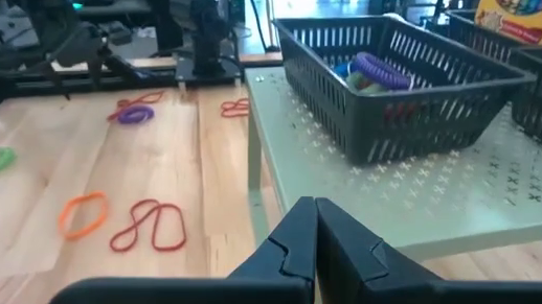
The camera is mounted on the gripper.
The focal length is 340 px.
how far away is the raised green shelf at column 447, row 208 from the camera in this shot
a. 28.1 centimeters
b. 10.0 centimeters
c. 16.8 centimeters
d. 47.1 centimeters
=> c
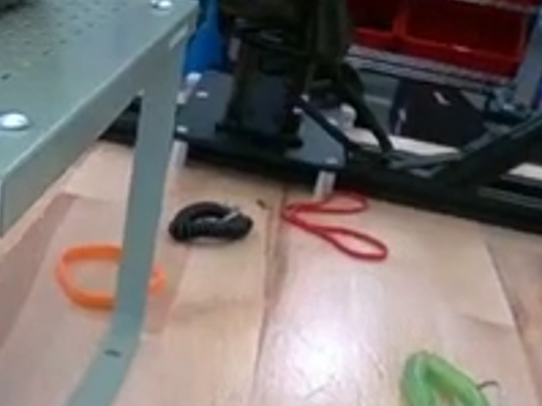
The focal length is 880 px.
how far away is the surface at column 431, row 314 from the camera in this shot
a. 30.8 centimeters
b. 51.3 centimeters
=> b
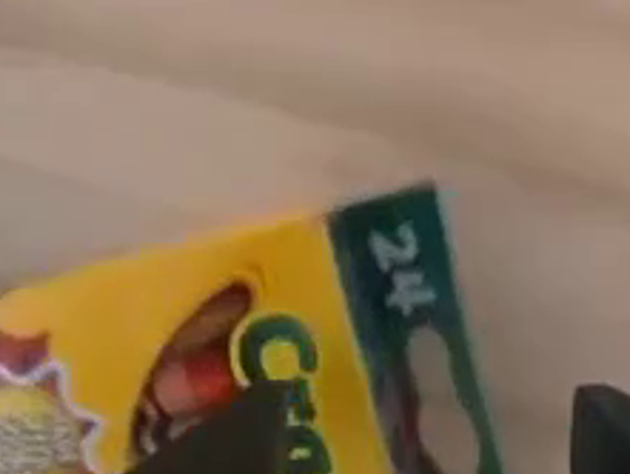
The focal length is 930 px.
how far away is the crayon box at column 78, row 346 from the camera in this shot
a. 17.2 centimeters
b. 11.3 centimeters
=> b
